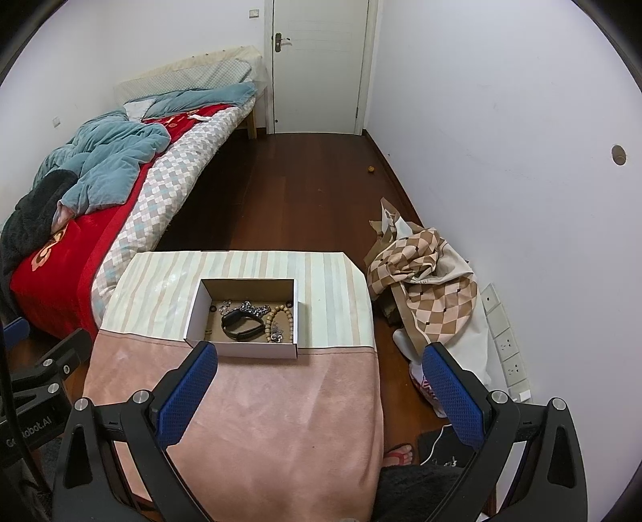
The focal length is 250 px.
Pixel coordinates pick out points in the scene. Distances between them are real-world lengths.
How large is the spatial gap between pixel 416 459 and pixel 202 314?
0.790 meters

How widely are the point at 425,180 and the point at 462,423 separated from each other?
1.304 meters

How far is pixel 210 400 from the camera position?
34.4 centimetres

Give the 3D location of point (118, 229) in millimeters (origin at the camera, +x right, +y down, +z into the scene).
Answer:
(-579, -125, 531)

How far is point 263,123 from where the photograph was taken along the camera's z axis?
2027 millimetres

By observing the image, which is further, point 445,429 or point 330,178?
point 330,178

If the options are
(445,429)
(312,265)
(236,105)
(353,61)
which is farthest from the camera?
(353,61)

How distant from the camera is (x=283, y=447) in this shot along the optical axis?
308 mm

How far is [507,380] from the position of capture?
56.1cm

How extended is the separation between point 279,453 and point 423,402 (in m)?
0.642

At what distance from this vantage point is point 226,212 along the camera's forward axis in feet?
4.345

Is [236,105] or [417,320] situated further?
[236,105]

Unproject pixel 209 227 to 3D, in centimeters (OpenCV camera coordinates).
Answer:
(-59.8, -25.0, 124.3)

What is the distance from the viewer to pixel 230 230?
48.57 inches

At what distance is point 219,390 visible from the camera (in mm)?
357

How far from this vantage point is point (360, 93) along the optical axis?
6.012ft

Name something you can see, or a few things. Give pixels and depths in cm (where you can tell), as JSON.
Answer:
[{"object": "open cardboard box", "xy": [244, 349], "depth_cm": 36.1}, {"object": "black band", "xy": [240, 323]}, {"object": "silver chain", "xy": [252, 308]}, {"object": "sandal", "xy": [397, 453], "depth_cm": 62.1}, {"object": "wooden bead bracelet", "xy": [278, 315]}]

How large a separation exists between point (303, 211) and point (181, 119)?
1.025 meters
